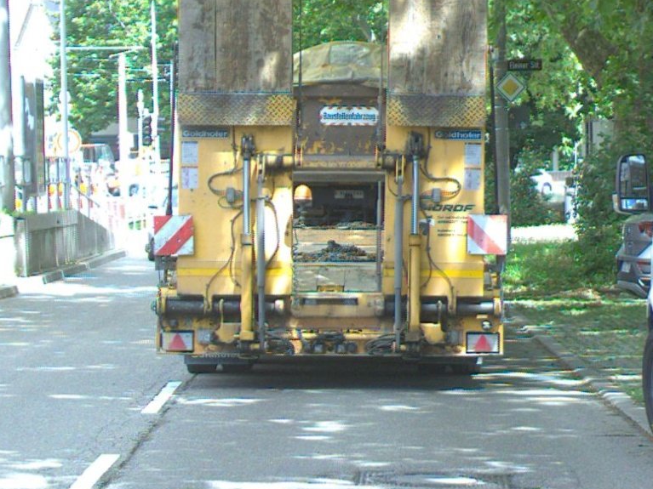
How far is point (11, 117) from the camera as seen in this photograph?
42071mm

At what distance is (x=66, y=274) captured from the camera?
139 feet

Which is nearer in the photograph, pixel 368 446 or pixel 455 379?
pixel 368 446

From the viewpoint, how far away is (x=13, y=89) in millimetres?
42017

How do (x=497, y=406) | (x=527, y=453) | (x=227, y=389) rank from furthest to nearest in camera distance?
(x=227, y=389) → (x=497, y=406) → (x=527, y=453)

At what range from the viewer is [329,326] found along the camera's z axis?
20975mm

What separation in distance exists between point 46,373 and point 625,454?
25.3ft

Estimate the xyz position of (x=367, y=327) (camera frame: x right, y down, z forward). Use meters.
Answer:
(0.30, 0.59, 21.01)

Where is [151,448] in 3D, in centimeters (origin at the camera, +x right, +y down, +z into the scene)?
(-101, 118, 1694)

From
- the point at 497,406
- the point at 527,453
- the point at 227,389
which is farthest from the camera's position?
the point at 227,389

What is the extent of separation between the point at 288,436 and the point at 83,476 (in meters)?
2.74

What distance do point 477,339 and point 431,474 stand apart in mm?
5494

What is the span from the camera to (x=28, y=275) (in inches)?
1591

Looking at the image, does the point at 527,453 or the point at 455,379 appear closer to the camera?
the point at 527,453

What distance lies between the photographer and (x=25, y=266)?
40.2 m

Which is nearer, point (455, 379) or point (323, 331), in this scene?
point (323, 331)

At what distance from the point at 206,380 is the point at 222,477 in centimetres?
732

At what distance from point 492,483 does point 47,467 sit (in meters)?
2.45

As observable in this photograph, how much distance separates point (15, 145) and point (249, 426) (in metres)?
24.2

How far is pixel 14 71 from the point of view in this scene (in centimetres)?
4201

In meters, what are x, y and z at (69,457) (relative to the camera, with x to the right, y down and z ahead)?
(-1.43, 1.18, 16.27)

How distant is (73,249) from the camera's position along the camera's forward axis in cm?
4639

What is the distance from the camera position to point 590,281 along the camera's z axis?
38.6m
